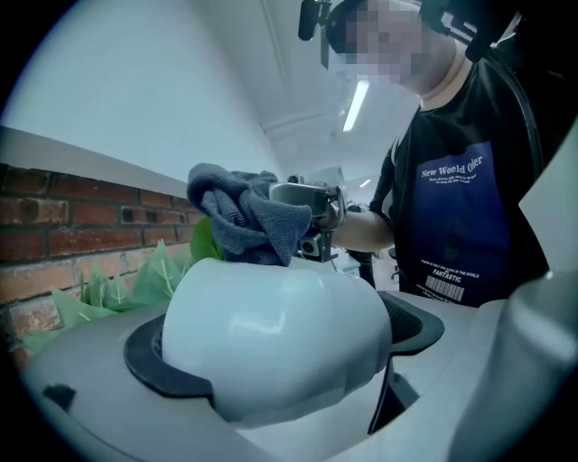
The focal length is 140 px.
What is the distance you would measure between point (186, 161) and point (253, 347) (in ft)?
1.565

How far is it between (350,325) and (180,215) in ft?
1.900

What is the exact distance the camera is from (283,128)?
1.933 m

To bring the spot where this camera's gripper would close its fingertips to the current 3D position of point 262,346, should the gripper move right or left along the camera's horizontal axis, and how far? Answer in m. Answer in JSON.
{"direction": "left", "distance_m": 0.023}

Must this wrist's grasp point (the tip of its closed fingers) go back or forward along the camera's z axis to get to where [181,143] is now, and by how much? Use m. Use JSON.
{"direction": "forward", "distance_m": 0.186}

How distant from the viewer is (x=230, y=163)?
24.25 inches

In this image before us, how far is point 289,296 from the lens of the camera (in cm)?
7.2

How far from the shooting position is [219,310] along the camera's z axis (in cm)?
6.1

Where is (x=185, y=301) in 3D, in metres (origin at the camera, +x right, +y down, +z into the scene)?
(-0.062, 0.040, 0.061)

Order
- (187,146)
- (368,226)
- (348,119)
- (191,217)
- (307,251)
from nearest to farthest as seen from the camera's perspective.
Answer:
(307,251), (368,226), (187,146), (191,217), (348,119)

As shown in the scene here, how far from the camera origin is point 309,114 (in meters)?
1.662

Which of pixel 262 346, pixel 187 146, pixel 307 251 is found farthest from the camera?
pixel 187 146

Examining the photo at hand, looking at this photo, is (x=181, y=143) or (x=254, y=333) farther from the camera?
(x=181, y=143)

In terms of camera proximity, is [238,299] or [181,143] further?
[181,143]

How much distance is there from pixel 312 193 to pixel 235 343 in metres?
0.136

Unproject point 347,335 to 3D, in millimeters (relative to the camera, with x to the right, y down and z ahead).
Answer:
(29, 58, 62)

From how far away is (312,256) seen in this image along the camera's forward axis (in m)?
0.206

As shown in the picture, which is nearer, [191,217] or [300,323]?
[300,323]

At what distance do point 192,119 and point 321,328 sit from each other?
66.0 centimetres

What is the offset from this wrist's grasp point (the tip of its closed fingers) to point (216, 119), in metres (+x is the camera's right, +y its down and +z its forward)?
(-0.397, -0.610, 0.409)

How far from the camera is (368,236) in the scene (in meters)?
0.268

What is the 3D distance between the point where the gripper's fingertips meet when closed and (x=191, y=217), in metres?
0.565

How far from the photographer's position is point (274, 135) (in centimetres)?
216.8

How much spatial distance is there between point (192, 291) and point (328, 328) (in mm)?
79

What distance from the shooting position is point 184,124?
12.12 inches

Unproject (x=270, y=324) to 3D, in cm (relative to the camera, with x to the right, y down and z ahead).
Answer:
(-1.2, 4.7, 6.1)

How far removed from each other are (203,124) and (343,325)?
0.715 metres
